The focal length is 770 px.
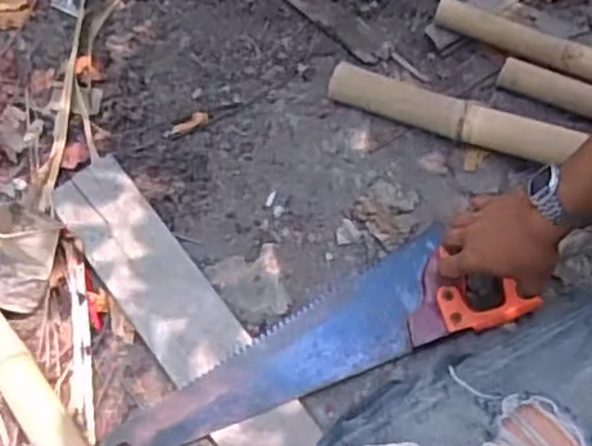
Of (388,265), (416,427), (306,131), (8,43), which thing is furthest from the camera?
(8,43)

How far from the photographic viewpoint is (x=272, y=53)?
1.02 metres

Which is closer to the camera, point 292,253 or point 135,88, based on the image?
point 292,253

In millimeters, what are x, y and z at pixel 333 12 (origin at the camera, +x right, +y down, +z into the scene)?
(49, -279, 1011)

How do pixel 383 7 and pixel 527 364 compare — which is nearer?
pixel 527 364

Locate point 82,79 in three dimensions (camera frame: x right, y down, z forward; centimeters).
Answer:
(-29.0, -19.6, 105.8)

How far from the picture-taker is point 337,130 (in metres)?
0.93

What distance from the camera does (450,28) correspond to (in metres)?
0.96

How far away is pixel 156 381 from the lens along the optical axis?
2.844ft

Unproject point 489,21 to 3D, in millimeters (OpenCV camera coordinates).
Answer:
(244, -253, 952)

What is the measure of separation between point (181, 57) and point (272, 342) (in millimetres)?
429

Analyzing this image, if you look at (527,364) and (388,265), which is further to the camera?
(388,265)

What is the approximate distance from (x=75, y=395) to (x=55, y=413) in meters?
0.05

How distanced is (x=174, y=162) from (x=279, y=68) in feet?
0.61

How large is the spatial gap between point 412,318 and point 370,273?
0.07m

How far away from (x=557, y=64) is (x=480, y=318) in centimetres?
33.4

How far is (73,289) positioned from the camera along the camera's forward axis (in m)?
0.89

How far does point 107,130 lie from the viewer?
1.03 meters

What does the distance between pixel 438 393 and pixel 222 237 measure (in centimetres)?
63.7

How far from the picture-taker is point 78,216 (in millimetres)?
926

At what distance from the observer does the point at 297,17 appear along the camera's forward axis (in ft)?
3.40

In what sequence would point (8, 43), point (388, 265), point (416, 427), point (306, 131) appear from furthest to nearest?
point (8, 43)
point (306, 131)
point (388, 265)
point (416, 427)

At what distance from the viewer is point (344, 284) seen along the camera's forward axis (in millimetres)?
857
